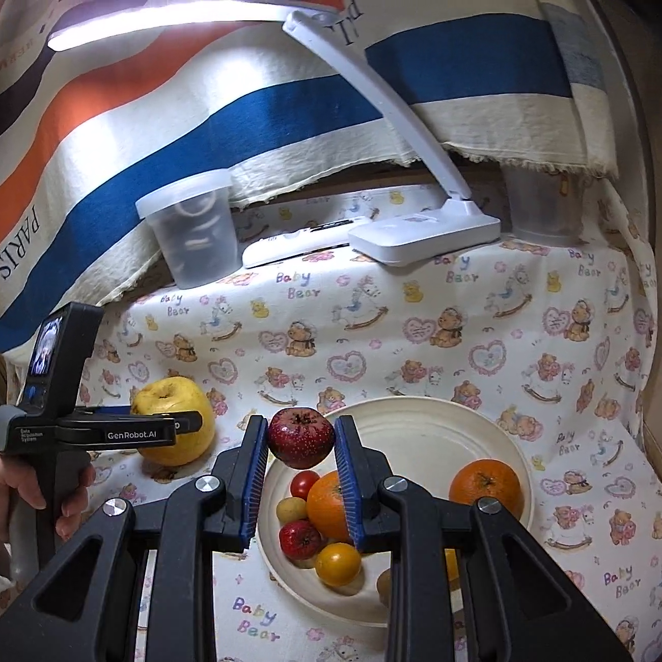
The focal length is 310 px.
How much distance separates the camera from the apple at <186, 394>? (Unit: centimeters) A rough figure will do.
approximately 28 centimeters
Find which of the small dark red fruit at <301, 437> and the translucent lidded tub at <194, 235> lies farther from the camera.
the translucent lidded tub
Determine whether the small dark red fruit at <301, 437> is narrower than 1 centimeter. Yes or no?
no
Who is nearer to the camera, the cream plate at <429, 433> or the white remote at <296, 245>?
the cream plate
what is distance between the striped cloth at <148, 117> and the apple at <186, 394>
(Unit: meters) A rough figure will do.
approximately 0.32 meters
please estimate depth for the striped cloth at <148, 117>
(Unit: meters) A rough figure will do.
approximately 0.26 meters
